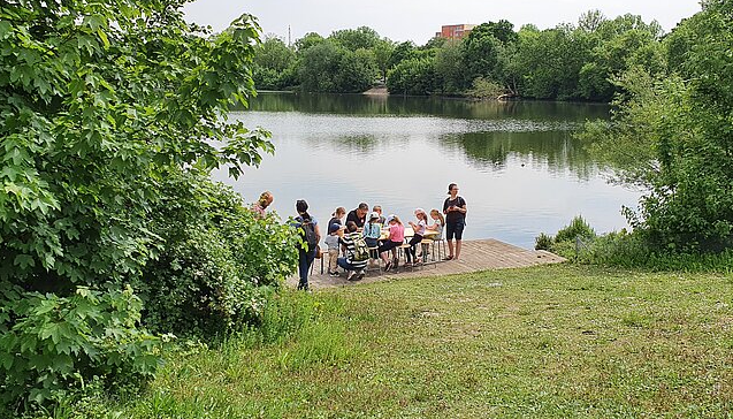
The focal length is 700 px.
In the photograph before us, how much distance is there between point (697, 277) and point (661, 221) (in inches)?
86.4

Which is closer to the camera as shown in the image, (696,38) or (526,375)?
(526,375)

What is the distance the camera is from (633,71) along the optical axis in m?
27.7

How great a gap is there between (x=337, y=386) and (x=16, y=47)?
3.45 m

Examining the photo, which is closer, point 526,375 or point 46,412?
point 46,412

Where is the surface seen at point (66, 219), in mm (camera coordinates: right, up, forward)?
(-2019, -66, 4722)

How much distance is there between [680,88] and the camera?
14.4 meters

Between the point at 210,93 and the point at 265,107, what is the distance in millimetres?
67934

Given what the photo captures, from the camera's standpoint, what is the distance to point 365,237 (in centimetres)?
1368

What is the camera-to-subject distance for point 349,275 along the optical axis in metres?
13.7

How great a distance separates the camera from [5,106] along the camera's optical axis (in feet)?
15.0

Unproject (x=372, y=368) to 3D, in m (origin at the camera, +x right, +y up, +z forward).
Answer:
(0.05, -1.46, 6.38)

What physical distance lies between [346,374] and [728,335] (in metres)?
3.85

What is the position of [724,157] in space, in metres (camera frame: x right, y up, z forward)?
(6.79, 0.99, 13.24)

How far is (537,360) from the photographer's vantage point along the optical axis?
653cm

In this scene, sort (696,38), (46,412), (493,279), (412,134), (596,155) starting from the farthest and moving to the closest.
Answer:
(412,134), (596,155), (696,38), (493,279), (46,412)

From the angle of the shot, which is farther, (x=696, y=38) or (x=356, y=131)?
(x=356, y=131)

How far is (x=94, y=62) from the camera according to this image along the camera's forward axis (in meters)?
5.69

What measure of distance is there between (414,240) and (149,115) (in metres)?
9.41

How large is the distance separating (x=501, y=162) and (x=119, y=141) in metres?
32.3

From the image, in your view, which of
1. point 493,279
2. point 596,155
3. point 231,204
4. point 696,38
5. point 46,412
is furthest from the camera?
point 596,155

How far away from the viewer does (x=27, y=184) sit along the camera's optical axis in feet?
12.9

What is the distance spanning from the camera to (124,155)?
463 centimetres
